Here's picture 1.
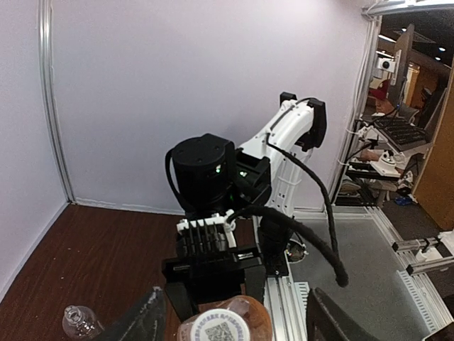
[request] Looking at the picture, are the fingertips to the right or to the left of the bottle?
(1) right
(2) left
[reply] (1)
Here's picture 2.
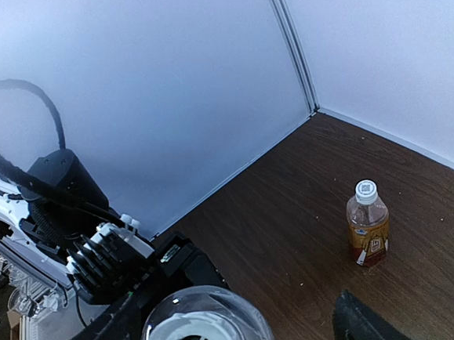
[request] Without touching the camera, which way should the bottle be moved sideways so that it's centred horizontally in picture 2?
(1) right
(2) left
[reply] (2)
